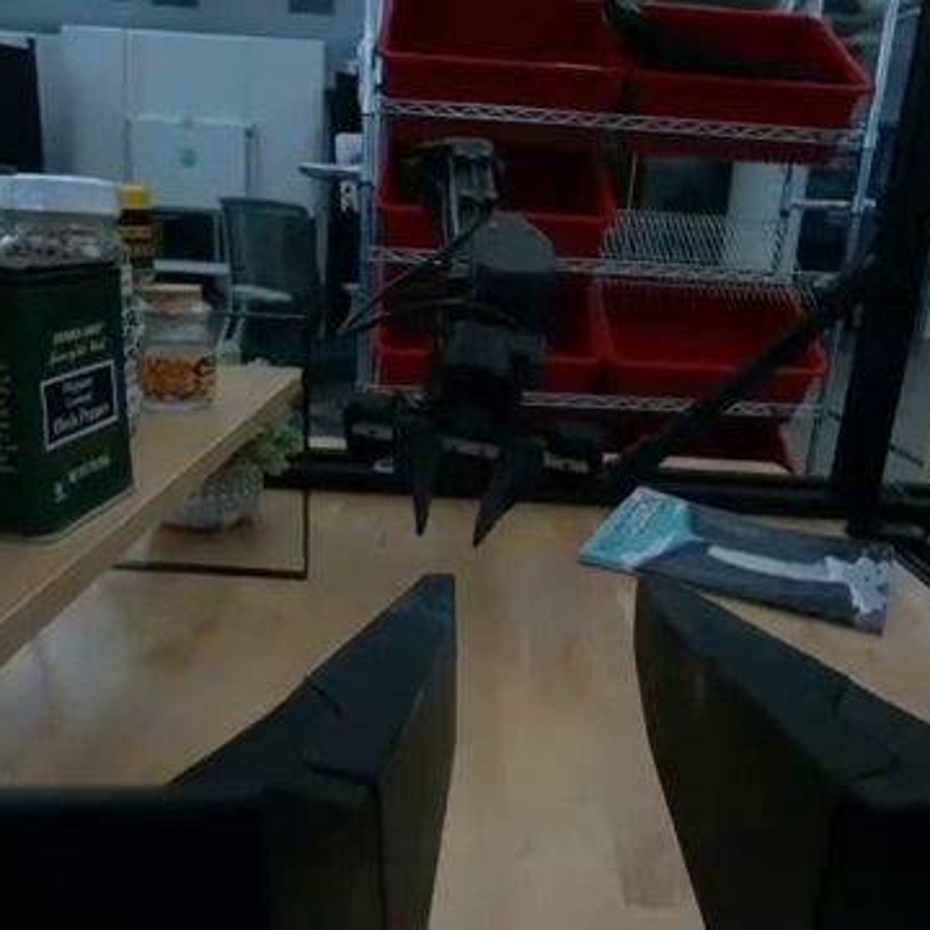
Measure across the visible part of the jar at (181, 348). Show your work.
True span ≈ 3.3 cm
Opposite edges: (143, 348), (215, 348)
Span in the image = 215 − 143 = 72 px
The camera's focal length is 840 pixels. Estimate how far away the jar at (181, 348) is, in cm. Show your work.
Distance from the camera = focal length × true span ÷ span in the image = 840 × 3.3 ÷ 72 = 38.5 cm
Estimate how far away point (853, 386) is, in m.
0.77
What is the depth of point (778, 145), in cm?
181.8
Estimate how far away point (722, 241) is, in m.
2.21
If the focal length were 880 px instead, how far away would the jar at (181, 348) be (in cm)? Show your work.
Distance from the camera = focal length × true span ÷ span in the image = 880 × 3.3 ÷ 72 = 40.3 cm
